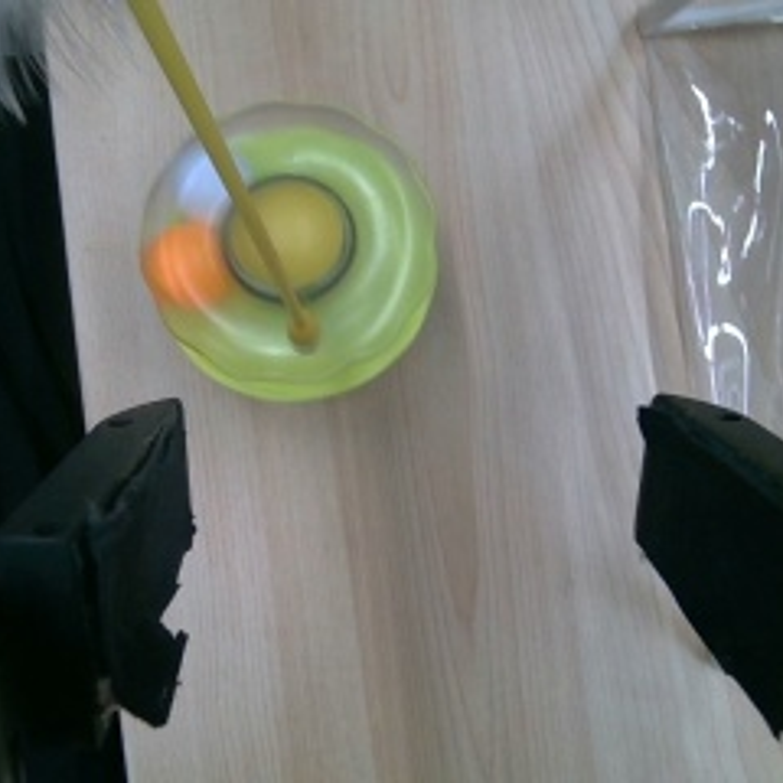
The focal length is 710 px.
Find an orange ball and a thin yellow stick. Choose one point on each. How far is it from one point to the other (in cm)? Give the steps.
Orange ball: at (187, 275), depth: about 19.6 cm
Thin yellow stick: at (305, 327), depth: about 19.2 cm
Offset across the image: about 3.6 cm
Depth offset = 19.6 - 19.2 = 0.4 cm
Total distance = sqrt(offset across the image^2 + depth offset^2) = sqrt(3.6^2 + 0.4^2) = 3.6 cm
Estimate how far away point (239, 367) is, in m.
0.200
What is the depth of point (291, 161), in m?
0.198
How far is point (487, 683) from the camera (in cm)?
24.9
